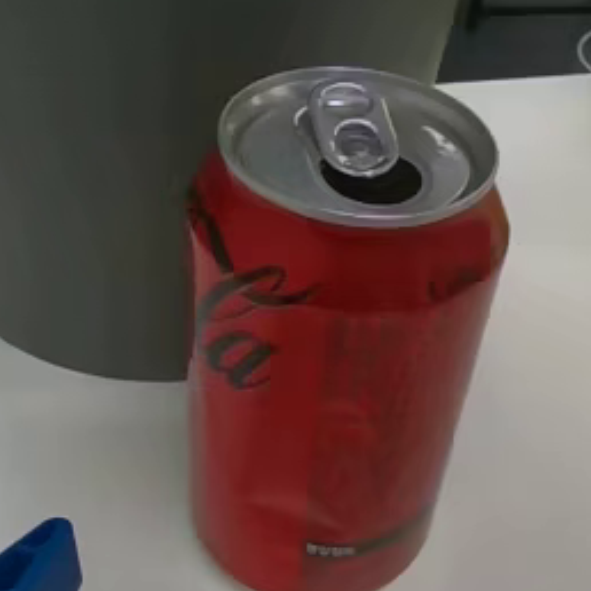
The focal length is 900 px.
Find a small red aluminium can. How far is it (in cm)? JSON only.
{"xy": [344, 340], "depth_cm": 16.7}
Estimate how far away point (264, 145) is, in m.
0.173
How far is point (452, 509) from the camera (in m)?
0.261
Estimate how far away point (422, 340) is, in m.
0.172
